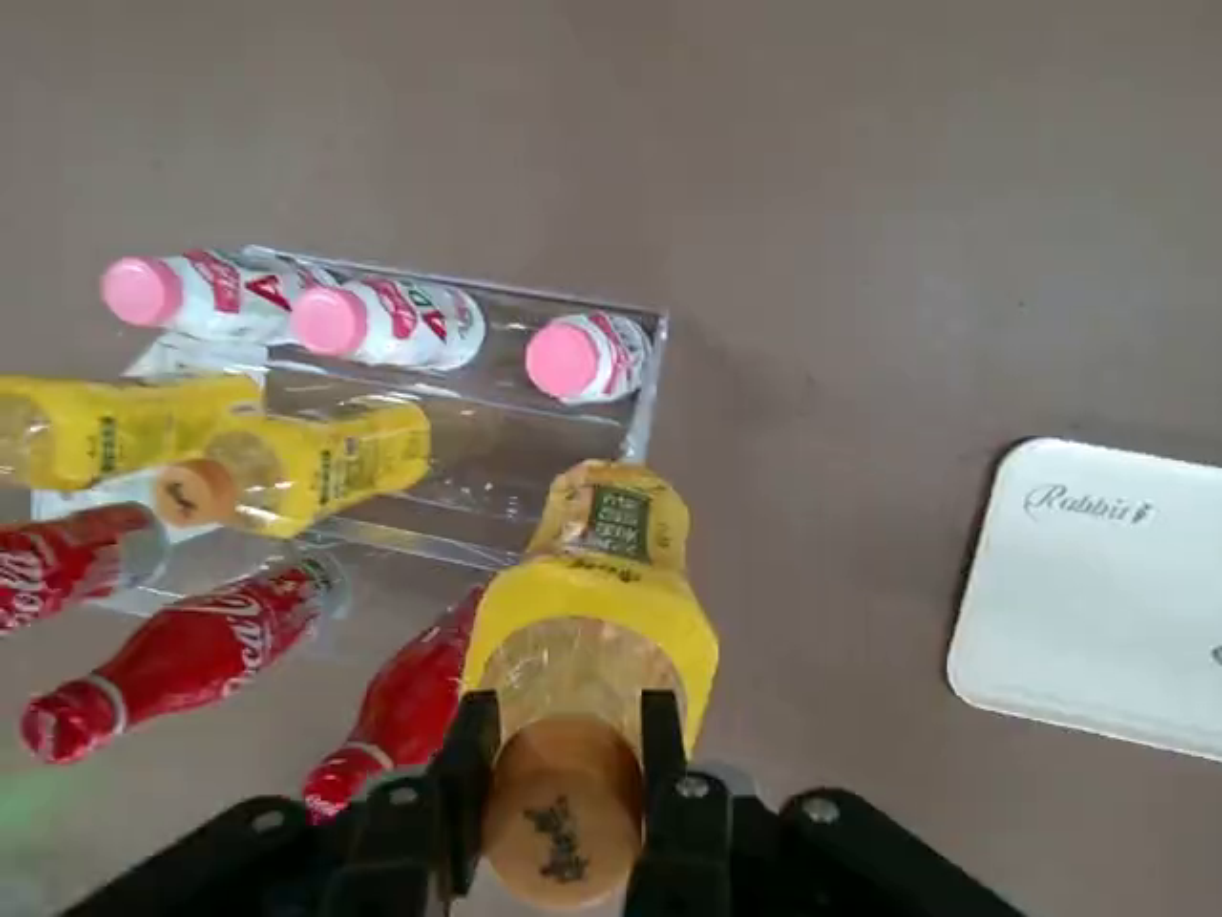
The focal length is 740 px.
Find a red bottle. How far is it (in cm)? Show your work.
Position in the image: (205, 644)
Endpoints: (163, 609), (203, 704)
Span in the image = sqrt((203 - 163)^2 + (704 - 609)^2) = 103 px
True span ≈ 4.9 cm
Depth = focal length * true span / span in the image = 740 * 4.9 / 103 = 35.2 cm
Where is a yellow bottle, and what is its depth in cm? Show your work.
Position in the image: (596, 621)
Endpoints: (469, 653), (702, 715)
Span in the image = sqrt((702 - 469)^2 + (715 - 653)^2) = 241 px
True span ≈ 5.8 cm
Depth = focal length * true span / span in the image = 740 * 5.8 / 241 = 17.8 cm
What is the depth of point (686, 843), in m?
0.094
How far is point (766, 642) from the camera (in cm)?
61.8
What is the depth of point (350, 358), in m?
0.443
